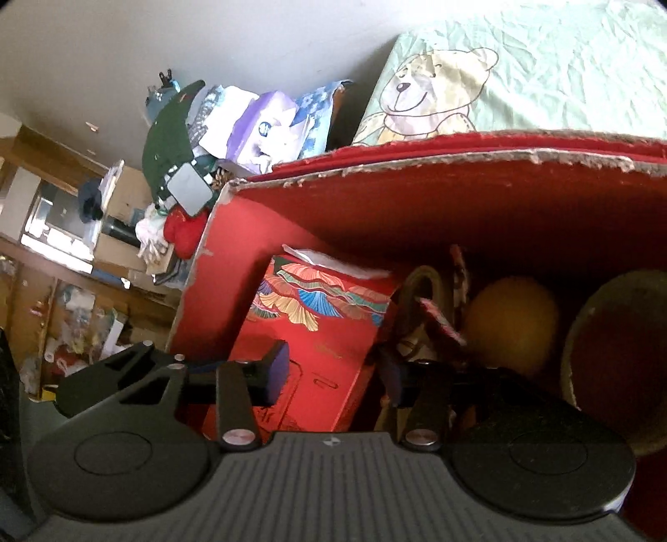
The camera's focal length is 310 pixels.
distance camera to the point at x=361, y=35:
0.370 m
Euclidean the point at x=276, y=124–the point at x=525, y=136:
0.429 m
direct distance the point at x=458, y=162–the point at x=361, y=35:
0.436 m
